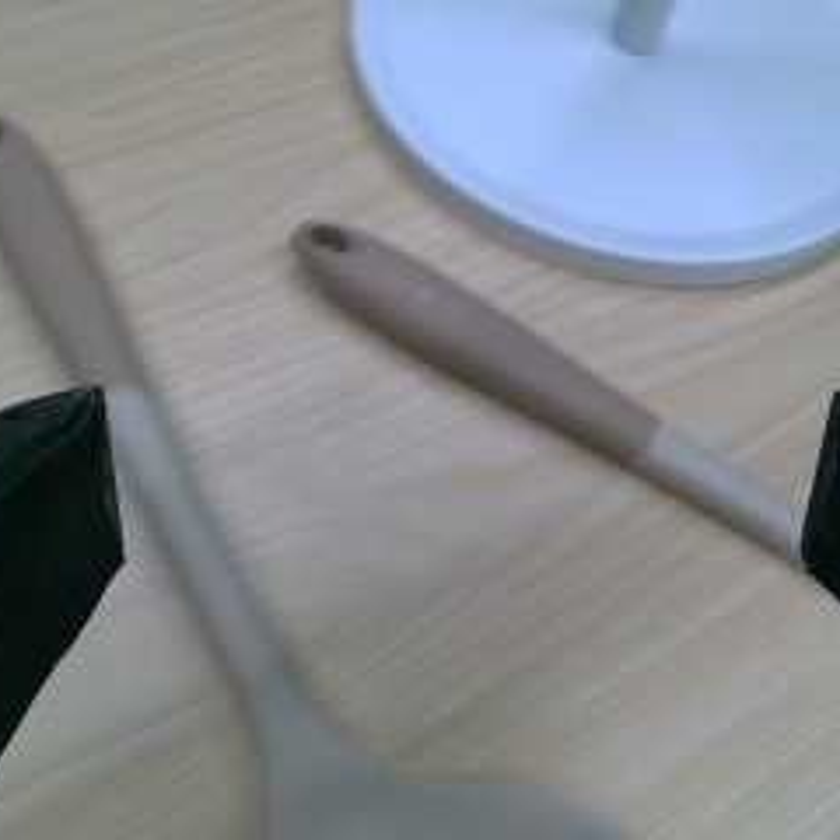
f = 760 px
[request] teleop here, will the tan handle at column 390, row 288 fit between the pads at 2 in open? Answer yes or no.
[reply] Yes
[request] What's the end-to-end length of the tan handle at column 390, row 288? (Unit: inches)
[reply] About 5 in
